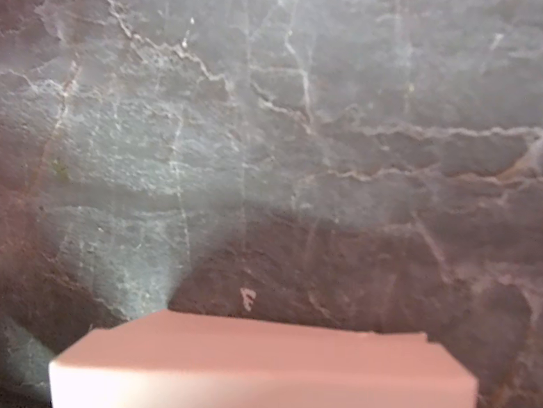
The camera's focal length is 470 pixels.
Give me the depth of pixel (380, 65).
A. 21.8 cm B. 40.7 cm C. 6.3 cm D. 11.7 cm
D.
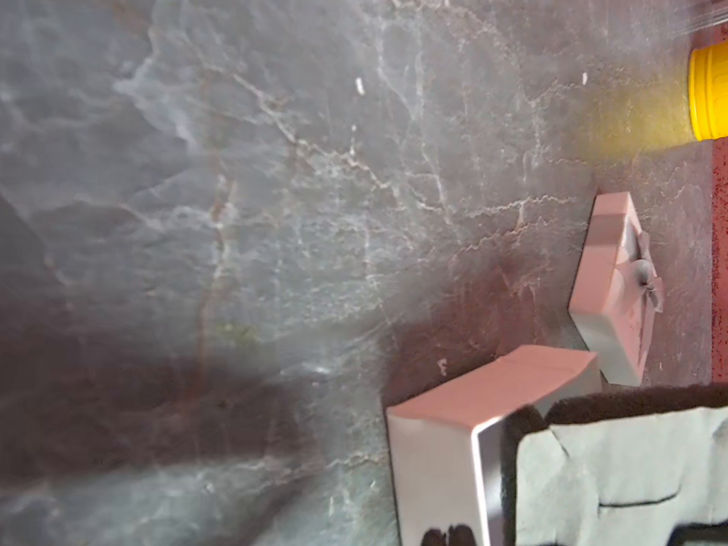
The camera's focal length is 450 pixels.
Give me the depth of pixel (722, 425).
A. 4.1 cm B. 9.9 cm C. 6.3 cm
B.
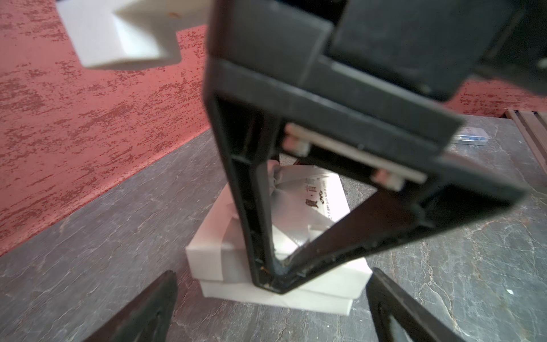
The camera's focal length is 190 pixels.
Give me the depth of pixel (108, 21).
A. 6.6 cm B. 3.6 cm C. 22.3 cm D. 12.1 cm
A.
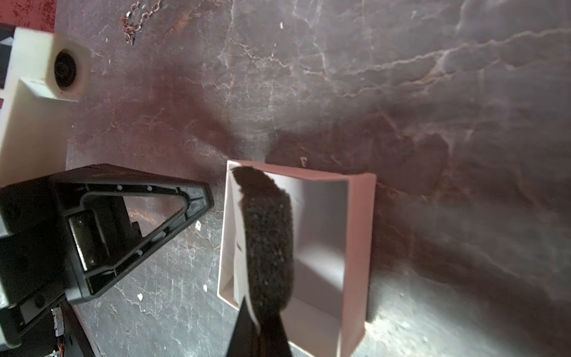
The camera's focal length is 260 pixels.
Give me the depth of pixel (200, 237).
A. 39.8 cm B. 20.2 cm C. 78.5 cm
B.
